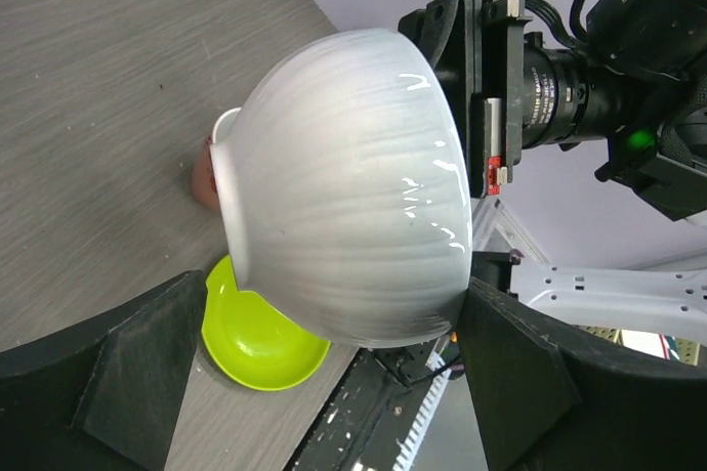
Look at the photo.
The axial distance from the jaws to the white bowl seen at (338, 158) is 0.8 cm.
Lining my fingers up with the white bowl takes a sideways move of 0.4 cm to the right.
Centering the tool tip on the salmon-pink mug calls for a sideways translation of 12.6 cm to the left.
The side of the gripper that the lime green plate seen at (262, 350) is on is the left.
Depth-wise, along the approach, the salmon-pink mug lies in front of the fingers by 23.1 cm.
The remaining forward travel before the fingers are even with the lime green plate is 11.2 cm.
